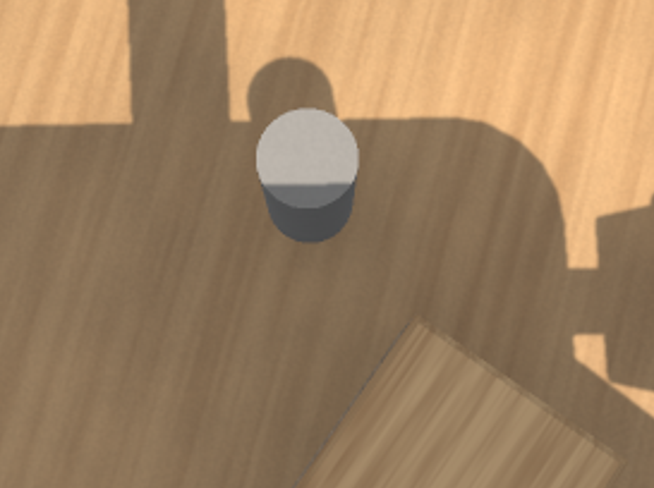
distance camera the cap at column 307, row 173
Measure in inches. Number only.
6.2
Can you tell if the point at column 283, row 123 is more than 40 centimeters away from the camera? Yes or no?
No
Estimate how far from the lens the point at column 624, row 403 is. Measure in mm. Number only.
184
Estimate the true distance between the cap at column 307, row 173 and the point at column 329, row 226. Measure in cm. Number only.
2.0
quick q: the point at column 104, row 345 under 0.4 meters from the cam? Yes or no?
Yes
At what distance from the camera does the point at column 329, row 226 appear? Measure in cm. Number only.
17.6
